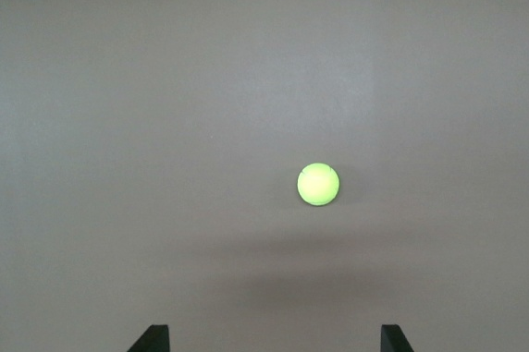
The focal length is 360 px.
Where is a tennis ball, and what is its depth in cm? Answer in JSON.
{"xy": [317, 179], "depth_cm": 55.3}
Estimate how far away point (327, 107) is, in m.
0.576
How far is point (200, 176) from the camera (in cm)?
59.2
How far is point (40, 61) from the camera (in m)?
0.583
